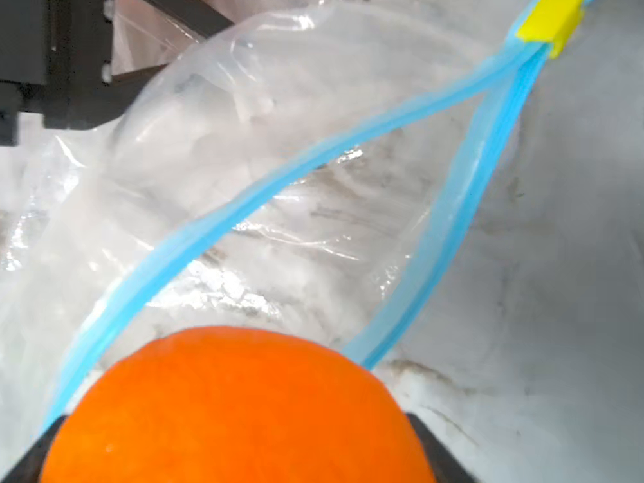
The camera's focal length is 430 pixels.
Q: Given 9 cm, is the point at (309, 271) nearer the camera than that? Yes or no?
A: No.
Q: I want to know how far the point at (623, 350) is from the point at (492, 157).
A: 7.0 cm.
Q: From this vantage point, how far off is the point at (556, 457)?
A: 16.7 cm.
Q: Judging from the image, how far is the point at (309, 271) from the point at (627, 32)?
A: 14.0 cm.
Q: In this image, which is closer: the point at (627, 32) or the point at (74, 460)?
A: The point at (74, 460).
